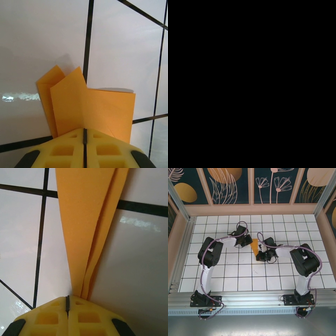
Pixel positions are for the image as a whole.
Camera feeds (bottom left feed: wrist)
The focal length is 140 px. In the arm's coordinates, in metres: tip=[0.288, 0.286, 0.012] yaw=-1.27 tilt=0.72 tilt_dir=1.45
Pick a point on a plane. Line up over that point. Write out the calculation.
Plane: at (87, 227)
Where the gripper would land: (70, 302)
Gap right in the image ~ 0.017 m
Gap up in the image ~ 0.051 m
Image right, in the arm's axes = (cos(yaw), sin(yaw)) = (cos(-1.27), sin(-1.27)) = (0.296, -0.955)
Image up, in the arm's axes = (-sin(yaw), cos(yaw)) = (0.955, 0.296)
Move = gap right * image right + gap up * image up = 0.017 * (0.296, -0.955) + 0.051 * (0.955, 0.296) = (0.054, -0.001) m
Goal = tip + move = (0.288, 0.286) + (0.054, -0.001) = (0.342, 0.285) m
Length of the move = sqrt(0.054**2 + (-0.001)**2) = 0.054 m
Lined up before moving (within 0.02 m)? 0.054 >= 0.02, so no
